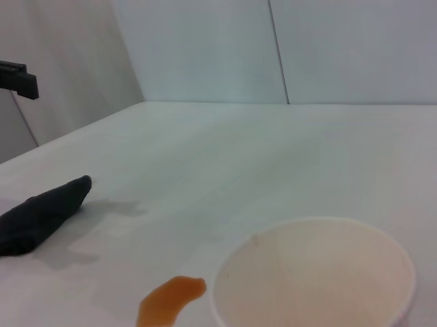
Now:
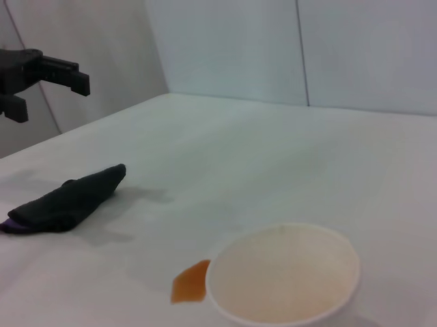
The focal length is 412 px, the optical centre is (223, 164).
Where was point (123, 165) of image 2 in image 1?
[87, 177]
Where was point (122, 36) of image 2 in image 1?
[95, 44]
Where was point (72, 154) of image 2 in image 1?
[39, 168]
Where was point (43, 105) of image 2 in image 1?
[19, 120]
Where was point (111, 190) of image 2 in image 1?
[76, 205]
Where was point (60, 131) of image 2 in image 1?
[36, 146]
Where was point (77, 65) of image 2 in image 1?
[24, 66]
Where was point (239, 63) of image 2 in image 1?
[214, 64]
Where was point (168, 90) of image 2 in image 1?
[144, 98]
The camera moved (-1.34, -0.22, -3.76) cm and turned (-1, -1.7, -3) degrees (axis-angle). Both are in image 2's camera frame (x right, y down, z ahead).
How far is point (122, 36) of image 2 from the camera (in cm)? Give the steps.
In image 1: (95, 44)
Lens distortion: small
With the camera's turn undone = (95, 44) rotated by (1, 1.7, 3) degrees = (114, 31)
Disparity in x = 114 − 122 = -8 px, too small to triangulate
Depth ≈ 124.0 cm
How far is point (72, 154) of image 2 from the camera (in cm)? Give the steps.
In image 1: (39, 168)
Lens distortion: small
With the camera's turn undone = (39, 168) rotated by (1, 1.7, 3) degrees = (54, 152)
Disparity in x = 54 − 72 = -18 px
Pixels from centre = 54 − 223 = -169 px
Depth = (focal length × move right − pixels from centre × move ahead) / disparity = (412 × (-1.34) − (-169) × (-3.76)) / (-18) = (-552.08 − 635.44) / (-18) = -1187.52 / (-18) = 66.0 cm
